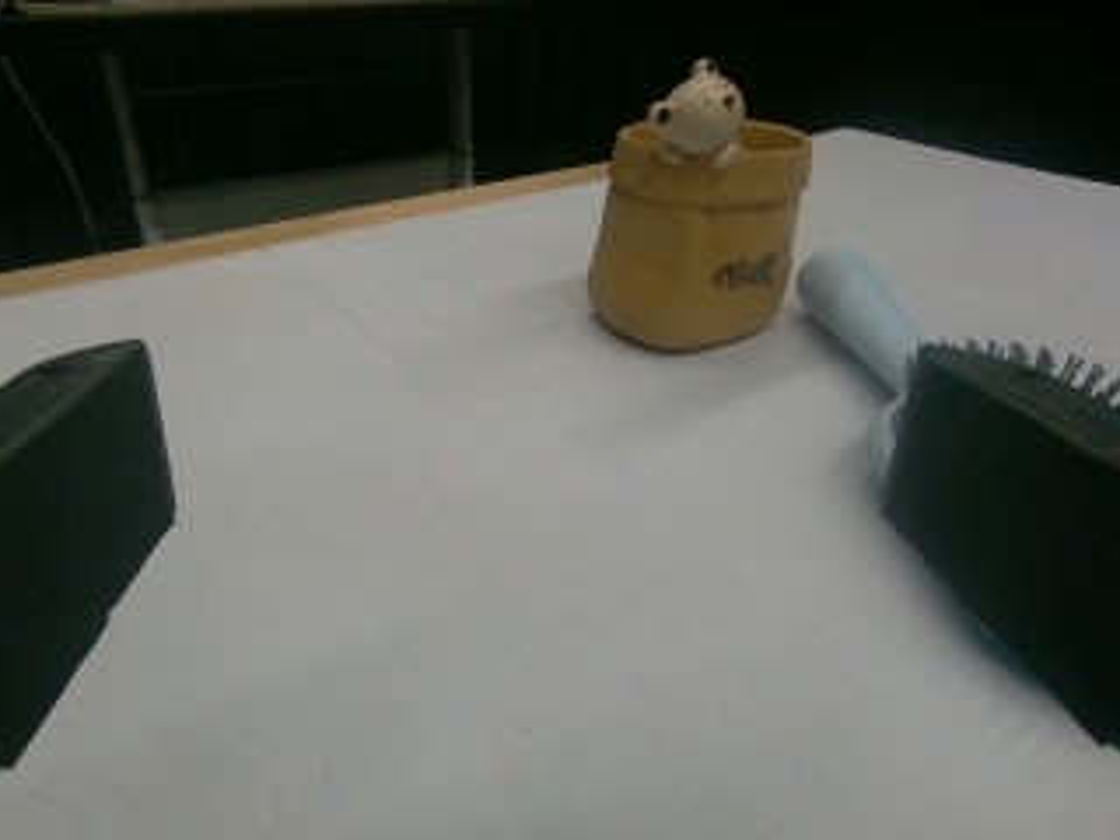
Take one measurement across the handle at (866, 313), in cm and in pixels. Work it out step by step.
Physical span ≈ 2.5 cm
Edge pixels: (843, 337), (887, 293)
Apparent span = √((887 − 843)² + (337 − 293)²) = 62 px
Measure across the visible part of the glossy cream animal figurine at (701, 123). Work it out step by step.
Physical span ≈ 3.0 cm
Edge pixels: (673, 95), (732, 155)
Apparent span = √((732 − 673)² + (155 − 95)²) = 84 px
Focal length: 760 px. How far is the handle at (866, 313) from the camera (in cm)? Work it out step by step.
Distance from the camera = focal length × physical span ÷ apparent span = 760 × 2.5 ÷ 62 = 30.6 cm
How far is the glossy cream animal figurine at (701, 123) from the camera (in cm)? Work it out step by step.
Distance from the camera = focal length × physical span ÷ apparent span = 760 × 3.0 ÷ 84 = 27.1 cm
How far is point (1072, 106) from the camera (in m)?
0.674
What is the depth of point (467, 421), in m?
0.264
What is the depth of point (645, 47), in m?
1.686
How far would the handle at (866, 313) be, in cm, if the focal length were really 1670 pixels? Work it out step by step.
Distance from the camera = focal length × physical span ÷ apparent span = 1670 × 2.5 ÷ 62 = 67.3 cm
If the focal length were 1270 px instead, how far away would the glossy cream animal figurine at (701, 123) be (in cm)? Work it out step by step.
Distance from the camera = focal length × physical span ÷ apparent span = 1270 × 3.0 ÷ 84 = 45.4 cm
